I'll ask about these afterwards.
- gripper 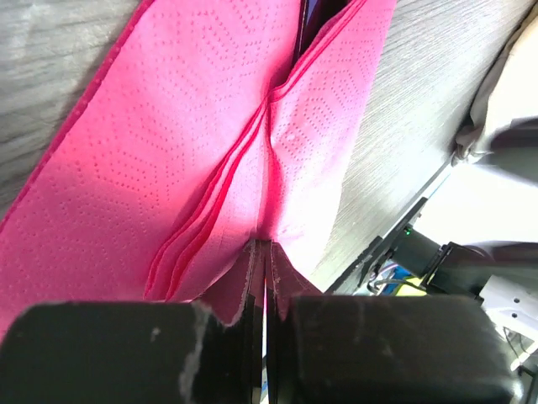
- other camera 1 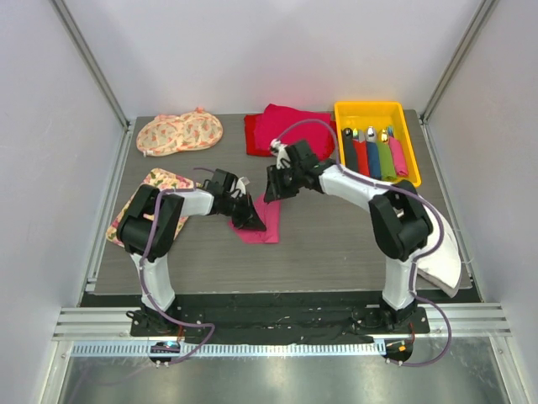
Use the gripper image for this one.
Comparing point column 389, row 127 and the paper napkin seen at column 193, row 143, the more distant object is point column 389, row 127.
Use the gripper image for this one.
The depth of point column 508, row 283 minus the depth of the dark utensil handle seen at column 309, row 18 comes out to 318 mm.
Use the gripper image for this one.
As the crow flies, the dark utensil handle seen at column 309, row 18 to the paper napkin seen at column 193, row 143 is 48 mm.
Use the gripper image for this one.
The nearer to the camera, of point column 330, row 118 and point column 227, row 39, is point column 227, row 39.
